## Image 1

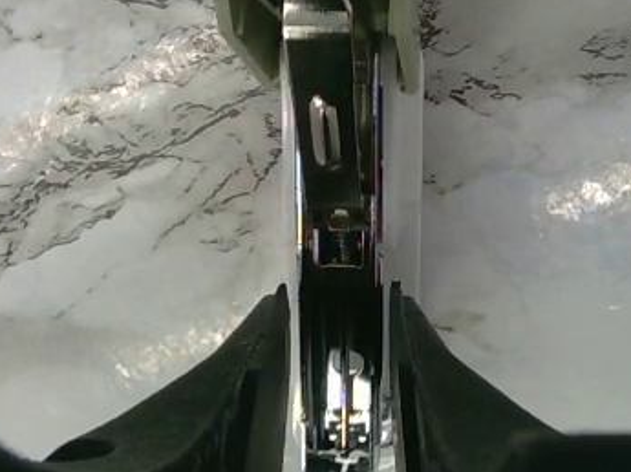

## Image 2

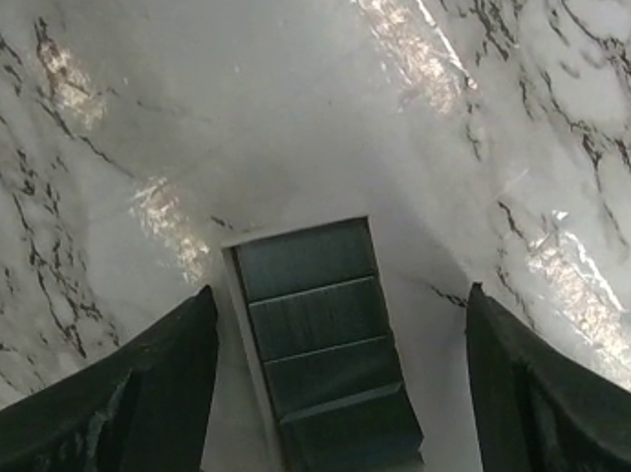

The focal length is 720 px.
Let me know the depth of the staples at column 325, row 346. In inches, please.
Looks like 5.9 inches.
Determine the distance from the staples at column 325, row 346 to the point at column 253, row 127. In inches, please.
It's about 1.9 inches.
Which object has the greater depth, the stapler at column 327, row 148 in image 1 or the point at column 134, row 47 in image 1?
The point at column 134, row 47 in image 1 is the farther one.
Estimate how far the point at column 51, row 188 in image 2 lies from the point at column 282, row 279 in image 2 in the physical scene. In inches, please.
Looks like 2.1 inches.
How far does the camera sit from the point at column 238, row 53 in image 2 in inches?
I'd say 5.9 inches.
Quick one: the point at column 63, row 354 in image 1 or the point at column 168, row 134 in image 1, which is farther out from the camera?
Probably the point at column 63, row 354 in image 1.
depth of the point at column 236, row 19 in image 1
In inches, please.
It's about 4.3 inches away.
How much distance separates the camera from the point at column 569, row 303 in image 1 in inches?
About 6.5 inches from the camera.
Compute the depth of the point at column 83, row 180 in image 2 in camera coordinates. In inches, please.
Somewhere near 6.1 inches.
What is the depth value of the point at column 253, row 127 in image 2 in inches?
Roughly 6.0 inches.
